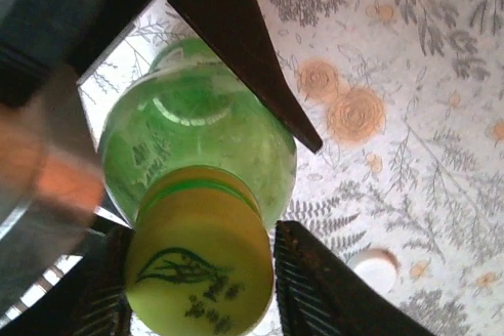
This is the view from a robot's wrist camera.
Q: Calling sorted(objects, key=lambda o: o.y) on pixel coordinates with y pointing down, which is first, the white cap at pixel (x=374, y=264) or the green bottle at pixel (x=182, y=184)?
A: The green bottle
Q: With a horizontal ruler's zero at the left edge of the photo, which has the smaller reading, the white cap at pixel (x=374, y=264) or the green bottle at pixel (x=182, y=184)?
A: The green bottle
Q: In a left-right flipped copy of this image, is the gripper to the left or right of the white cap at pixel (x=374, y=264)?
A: Right
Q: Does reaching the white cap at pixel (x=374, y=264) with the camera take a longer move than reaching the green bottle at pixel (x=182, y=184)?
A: Yes
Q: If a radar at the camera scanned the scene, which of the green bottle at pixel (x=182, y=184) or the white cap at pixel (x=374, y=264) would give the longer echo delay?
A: The white cap
